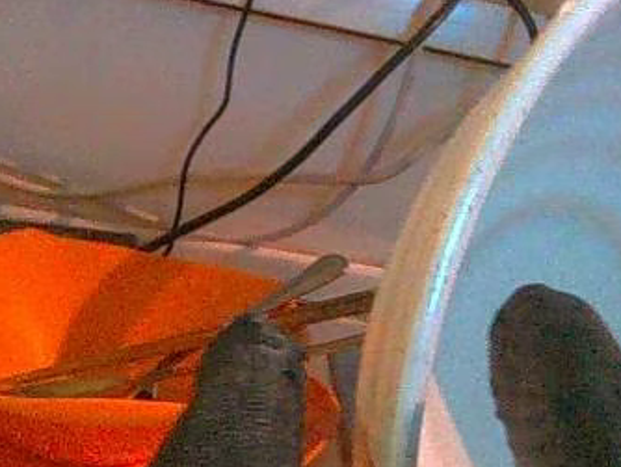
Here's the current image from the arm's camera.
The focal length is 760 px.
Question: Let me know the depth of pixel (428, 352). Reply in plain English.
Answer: In this image, the depth of pixel (428, 352) is roughly 8.2 centimetres.

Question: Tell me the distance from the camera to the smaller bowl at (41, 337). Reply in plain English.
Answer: The distance from the camera to the smaller bowl at (41, 337) is 39.2 centimetres.

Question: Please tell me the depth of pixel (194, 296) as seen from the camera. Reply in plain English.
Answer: Pixel (194, 296) is at a depth of 42.6 centimetres.

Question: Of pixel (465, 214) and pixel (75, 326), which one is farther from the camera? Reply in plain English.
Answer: Seen from the camera, of pixel (75, 326) and pixel (465, 214) the further one is pixel (75, 326).

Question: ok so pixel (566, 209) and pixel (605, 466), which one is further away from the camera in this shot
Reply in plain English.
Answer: As for pixel (566, 209) and pixel (605, 466), the farther away is pixel (566, 209).

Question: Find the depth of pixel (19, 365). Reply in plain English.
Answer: From the viewpoint of this photo, pixel (19, 365) is 37.0 centimetres away.

